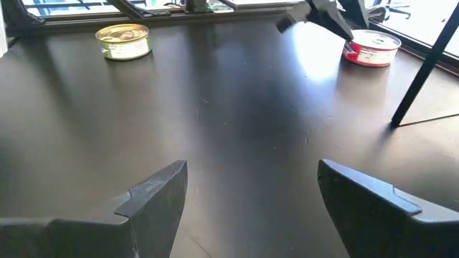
End effector frame, image vertical: up or down toward the green-labelled tuna tin at [123, 38]? Answer in a sentence.
Answer: Aiming the end effector at the green-labelled tuna tin at [123, 38] requires, in the camera image, a move up.
How far forward, along the gripper's axis, is the green-labelled tuna tin at [123, 38] from the tips of the jaws? Answer in a sentence.
Answer: In the pointing direction, the distance still to close between the jaws and the green-labelled tuna tin at [123, 38] is 32.4 centimetres.
Left or right: which way must the jaws travel to line up with the green-labelled tuna tin at [123, 38]? Answer in a sentence.
Answer: Relative to the gripper, the green-labelled tuna tin at [123, 38] is on the left.
